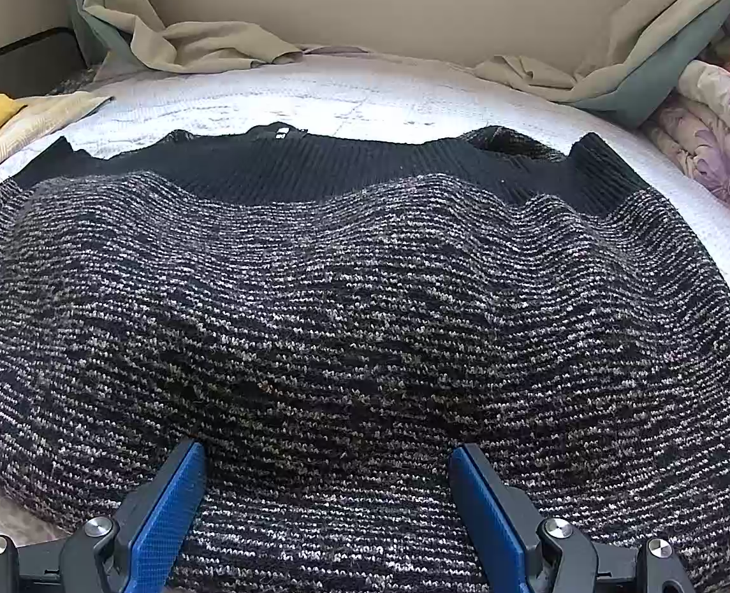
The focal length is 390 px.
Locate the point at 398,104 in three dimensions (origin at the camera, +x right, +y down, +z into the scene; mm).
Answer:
(46, -242, 453)

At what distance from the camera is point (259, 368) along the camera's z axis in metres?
0.11

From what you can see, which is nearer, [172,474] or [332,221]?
[172,474]

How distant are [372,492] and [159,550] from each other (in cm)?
6.4

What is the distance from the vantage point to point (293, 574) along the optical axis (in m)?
0.08

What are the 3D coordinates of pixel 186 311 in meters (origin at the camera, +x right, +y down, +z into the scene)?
(-0.056, 0.004, 0.116)

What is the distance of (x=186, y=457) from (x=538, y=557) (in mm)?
90

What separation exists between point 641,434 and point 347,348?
4.07 inches

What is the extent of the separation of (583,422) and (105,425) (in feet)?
0.51

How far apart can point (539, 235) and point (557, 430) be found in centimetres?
9.0

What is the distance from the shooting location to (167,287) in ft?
0.41

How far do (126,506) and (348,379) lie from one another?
6.8 cm

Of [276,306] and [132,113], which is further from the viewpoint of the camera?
[132,113]

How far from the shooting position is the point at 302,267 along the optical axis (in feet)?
0.44

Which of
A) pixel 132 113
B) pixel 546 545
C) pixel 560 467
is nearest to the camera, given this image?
pixel 546 545

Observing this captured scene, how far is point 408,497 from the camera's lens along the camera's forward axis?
0.341ft

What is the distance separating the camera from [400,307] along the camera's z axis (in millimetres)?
118

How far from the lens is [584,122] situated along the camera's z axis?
49.6cm

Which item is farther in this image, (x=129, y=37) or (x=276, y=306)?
(x=129, y=37)

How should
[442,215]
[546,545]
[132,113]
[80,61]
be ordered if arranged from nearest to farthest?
[546,545] < [442,215] < [132,113] < [80,61]

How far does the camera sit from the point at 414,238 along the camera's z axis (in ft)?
0.44

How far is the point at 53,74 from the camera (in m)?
0.73

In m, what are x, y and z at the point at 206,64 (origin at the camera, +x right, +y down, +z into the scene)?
(-0.291, -0.470, 0.634)
